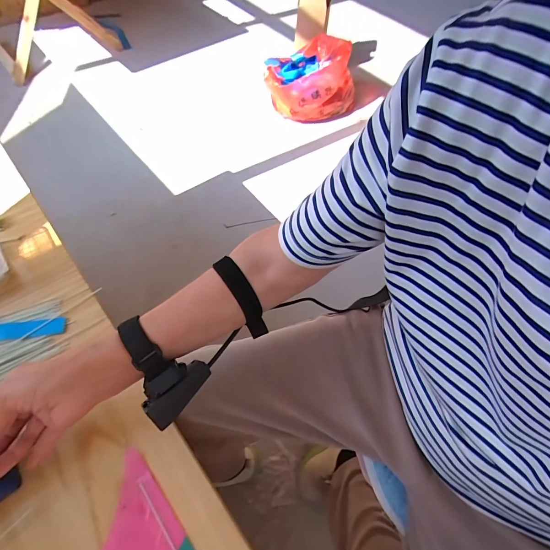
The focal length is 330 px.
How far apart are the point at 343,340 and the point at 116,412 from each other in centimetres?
31.0

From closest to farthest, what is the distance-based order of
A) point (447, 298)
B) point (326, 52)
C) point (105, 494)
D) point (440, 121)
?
point (440, 121) < point (447, 298) < point (105, 494) < point (326, 52)

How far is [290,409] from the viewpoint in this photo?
434 millimetres

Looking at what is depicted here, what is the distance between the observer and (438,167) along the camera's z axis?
20.8cm

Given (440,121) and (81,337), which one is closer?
(440,121)

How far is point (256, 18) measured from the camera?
6.233ft

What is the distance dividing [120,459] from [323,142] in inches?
52.84

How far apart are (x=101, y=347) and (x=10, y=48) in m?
2.06

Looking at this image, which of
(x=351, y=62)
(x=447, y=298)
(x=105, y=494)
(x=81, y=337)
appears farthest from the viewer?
(x=351, y=62)

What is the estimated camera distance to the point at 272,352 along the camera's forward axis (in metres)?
0.45

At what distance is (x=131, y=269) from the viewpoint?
112.0 centimetres

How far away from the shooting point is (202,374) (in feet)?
1.12

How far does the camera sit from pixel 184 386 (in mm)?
330

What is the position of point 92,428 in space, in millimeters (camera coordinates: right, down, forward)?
(-225, 189, 411)

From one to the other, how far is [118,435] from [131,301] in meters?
0.75

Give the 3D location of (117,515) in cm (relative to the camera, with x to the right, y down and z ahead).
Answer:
(-17.3, 26.5, 36.6)

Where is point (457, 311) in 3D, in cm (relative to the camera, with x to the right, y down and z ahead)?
(14.4, 2.9, 26.3)

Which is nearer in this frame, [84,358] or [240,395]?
[84,358]

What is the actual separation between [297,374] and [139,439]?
0.21 metres

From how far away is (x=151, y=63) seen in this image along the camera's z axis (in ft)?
5.36

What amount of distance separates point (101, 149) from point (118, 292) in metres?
0.65

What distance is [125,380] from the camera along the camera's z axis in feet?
1.06

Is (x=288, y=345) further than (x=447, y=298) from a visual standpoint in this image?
Yes
